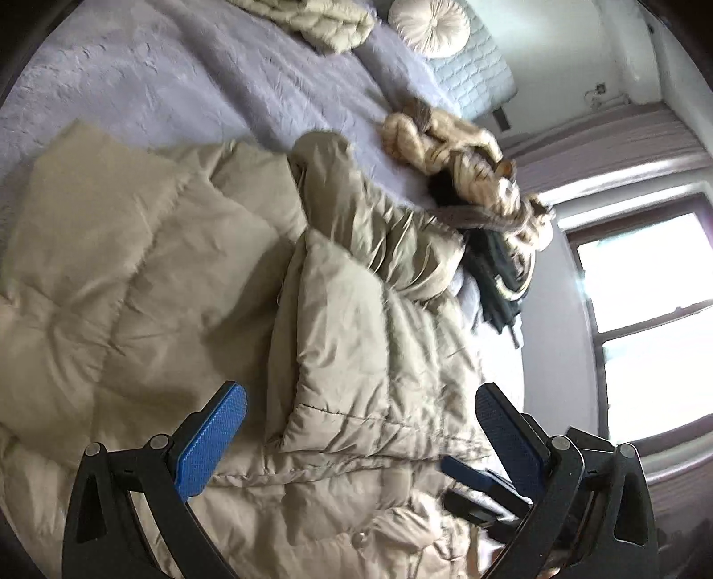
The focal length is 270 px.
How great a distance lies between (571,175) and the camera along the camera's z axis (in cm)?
108.0

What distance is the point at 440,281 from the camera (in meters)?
0.30

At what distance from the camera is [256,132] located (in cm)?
22.2

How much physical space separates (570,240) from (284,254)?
1742 millimetres

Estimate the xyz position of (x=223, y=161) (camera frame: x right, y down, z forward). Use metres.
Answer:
(-0.090, -0.094, 0.147)

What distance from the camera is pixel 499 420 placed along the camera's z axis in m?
0.08

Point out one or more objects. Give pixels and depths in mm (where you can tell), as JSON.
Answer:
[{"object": "sleeve", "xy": [379, 218], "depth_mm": 250}, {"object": "bright window", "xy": [645, 321]}, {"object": "grey quilted headboard", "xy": [479, 67]}, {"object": "bed", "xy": [187, 84]}]

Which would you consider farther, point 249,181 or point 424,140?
point 424,140

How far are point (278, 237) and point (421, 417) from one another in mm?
177

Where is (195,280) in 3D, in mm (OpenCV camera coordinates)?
(-81, -12, 118)

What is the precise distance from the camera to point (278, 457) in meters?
0.14

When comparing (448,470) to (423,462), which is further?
(423,462)

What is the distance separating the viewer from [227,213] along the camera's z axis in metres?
0.13

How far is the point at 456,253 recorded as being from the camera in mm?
319

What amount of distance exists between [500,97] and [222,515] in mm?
1895

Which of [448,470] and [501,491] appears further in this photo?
[448,470]

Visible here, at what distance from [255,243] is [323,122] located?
0.26 meters

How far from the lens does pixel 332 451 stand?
152 millimetres
